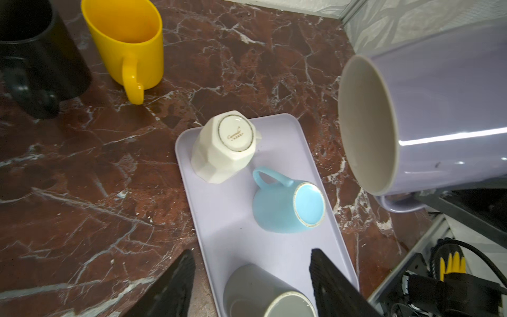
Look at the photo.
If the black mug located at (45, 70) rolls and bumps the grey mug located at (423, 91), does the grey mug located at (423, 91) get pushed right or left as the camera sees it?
right
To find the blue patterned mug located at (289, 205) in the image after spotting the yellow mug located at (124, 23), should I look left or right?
right
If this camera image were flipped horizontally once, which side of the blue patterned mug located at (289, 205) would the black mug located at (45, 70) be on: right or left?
right
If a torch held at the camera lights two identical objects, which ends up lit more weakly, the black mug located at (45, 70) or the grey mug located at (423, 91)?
the black mug
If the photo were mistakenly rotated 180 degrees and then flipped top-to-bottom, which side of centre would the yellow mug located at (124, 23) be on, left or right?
right
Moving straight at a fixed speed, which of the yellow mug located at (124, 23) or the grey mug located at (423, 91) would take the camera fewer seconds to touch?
the grey mug
